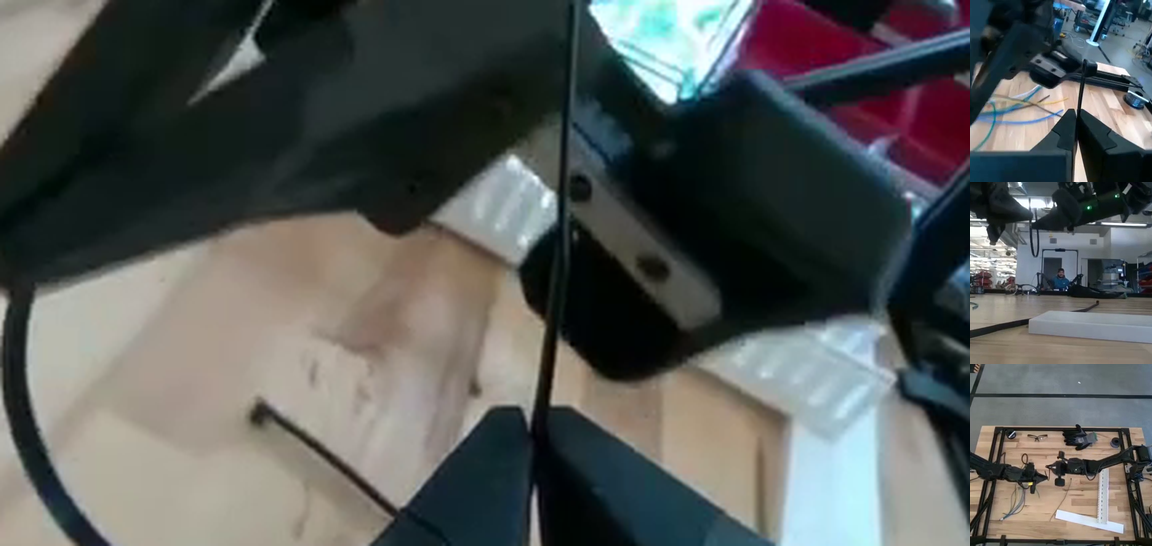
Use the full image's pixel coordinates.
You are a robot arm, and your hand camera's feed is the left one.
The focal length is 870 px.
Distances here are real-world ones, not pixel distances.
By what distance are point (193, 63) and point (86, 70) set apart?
1.4 cm

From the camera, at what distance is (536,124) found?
0.445ft

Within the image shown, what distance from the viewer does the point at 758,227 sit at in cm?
14.0

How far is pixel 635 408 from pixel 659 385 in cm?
2.9

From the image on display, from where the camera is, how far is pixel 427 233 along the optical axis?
0.467 metres

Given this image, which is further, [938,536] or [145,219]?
[938,536]

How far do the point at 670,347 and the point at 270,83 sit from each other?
0.096 metres

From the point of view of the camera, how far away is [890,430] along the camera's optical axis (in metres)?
0.505

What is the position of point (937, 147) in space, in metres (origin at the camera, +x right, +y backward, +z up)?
(1.141, -2.265, 0.316)

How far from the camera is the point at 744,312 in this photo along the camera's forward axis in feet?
0.514

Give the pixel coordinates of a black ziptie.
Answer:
(561, 256)

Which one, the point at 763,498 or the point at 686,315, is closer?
the point at 686,315

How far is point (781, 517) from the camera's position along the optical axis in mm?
398

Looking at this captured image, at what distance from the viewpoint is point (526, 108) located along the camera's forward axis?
134 millimetres

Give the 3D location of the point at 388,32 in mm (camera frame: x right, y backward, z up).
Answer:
(-14, -120, 33)

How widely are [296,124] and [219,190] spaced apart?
0.52 inches

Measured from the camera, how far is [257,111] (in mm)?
107

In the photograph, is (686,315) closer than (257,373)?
Yes
